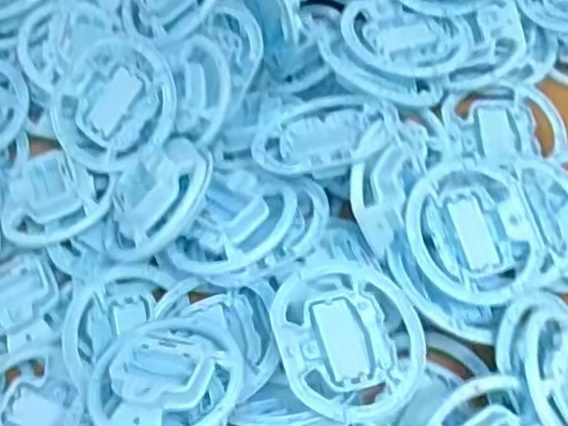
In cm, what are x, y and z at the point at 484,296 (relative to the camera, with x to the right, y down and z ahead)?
(13.9, 5.9, 51.8)

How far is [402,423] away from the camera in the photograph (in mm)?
508

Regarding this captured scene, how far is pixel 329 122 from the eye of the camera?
56.2 centimetres

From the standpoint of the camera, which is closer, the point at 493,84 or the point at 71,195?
the point at 71,195

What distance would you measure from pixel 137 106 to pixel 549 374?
0.36 meters

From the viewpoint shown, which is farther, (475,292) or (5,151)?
(5,151)

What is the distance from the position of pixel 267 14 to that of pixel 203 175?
171 mm

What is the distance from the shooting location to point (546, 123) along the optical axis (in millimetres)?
643

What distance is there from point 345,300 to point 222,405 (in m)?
0.11

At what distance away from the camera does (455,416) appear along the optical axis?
508 millimetres

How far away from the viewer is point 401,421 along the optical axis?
0.51m

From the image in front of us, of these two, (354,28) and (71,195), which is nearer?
(71,195)

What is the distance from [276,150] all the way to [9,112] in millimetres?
233

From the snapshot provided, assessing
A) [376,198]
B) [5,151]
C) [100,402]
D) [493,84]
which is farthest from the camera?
[493,84]

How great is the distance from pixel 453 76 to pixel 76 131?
0.33m

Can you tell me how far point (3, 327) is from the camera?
499 millimetres

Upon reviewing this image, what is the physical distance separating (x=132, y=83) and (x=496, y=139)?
309 mm

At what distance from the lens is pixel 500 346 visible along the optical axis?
49.5 centimetres

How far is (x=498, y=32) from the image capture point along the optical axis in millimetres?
635

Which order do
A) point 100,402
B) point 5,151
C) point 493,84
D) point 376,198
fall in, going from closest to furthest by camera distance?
point 100,402
point 376,198
point 5,151
point 493,84

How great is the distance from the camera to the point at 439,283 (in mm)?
514

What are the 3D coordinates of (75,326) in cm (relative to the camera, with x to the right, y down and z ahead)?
(-14.5, 7.9, 48.2)

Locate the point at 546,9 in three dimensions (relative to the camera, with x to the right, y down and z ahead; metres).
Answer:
(0.226, -0.177, 0.665)
